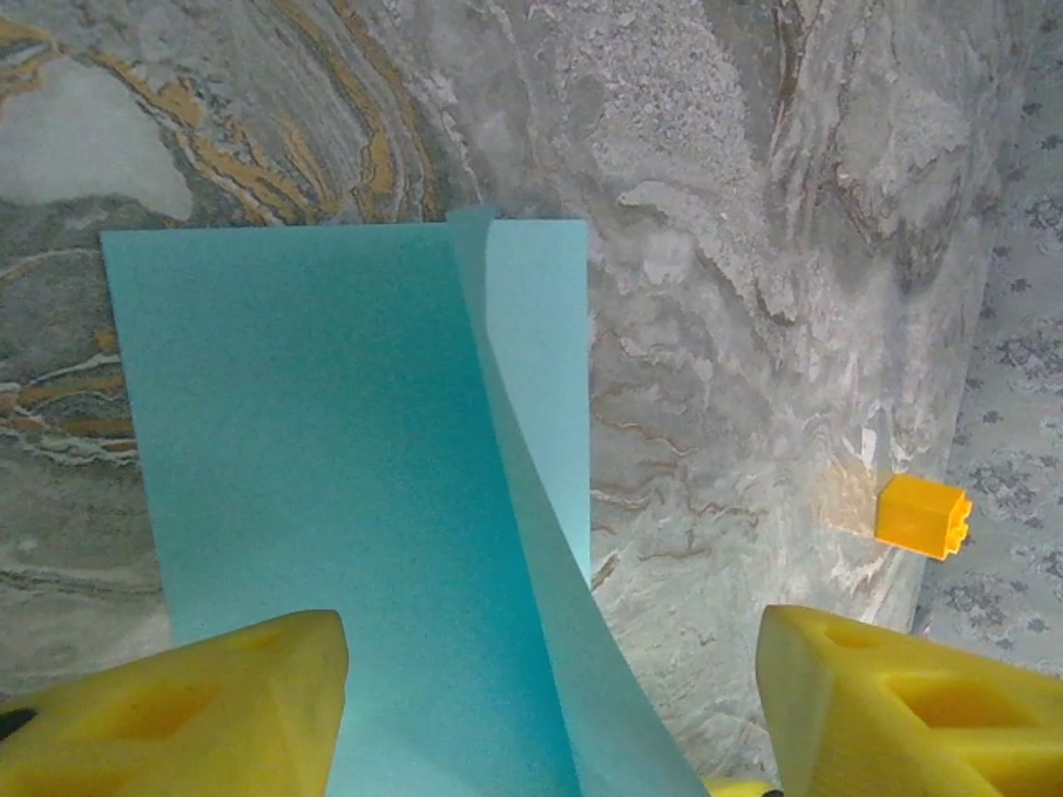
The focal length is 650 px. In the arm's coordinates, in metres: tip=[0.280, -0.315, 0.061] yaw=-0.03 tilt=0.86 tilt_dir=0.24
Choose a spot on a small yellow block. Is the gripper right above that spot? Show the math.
Small yellow block: pixel (924, 513)
Going straight down, the gripper lands at: (390, 558)
Offset right in the image ≈ 0.345 m
Offset up in the image ≈ -0.100 m (as if seen from straight overhead; perspective puts the point's pixel above the landing spot)
Image right, in the arm's axes = (cos(yaw), sin(yaw)) = (cos(-0.03), sin(-0.03)) = (1.000, -0.030)
Image up, in the arm's axes = (-sin(yaw), cos(yaw)) = (0.030, 1.000)
Move = offset right × image right + offset up × image up = 0.345 × (1.000, -0.030) + (-0.100) × (0.030, 1.000) = (0.342, -0.110) m
Target = tip + move = (0.280, -0.315) + (0.342, -0.110) = (0.622, -0.425) m
Length of the move = √(0.342² + (-0.110)²) = 0.359 m
Lined up (within 0.02 m)? 0.359 ≥ 0.02, so no
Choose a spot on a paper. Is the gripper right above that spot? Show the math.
Paper: pixel (334, 464)
Going straight down, the gripper lands at: (390, 558)
Offset right in the image ≈ -0.009 m
Offset up in the image ≈ 0.020 m
Image right, in the arm's axes = (cos(yaw), sin(yaw)) = (cos(-0.03), sin(-0.03)) = (1.000, -0.030)
Image up, in the arm's axes = (-sin(yaw), cos(yaw)) = (0.030, 1.000)
Move = offset right × image right + offset up × image up = -0.009 × (1.000, -0.030) + 0.020 × (0.030, 1.000) = (-0.008, 0.020) m
Target = tip + move = (0.280, -0.315) + (-0.008, 0.020) = (0.272, -0.295) m
Length of the move = √((-0.008)² + 0.020²) = 0.022 m
Lined up (within 0.02 m)? 0.022 ≥ 0.02, so no
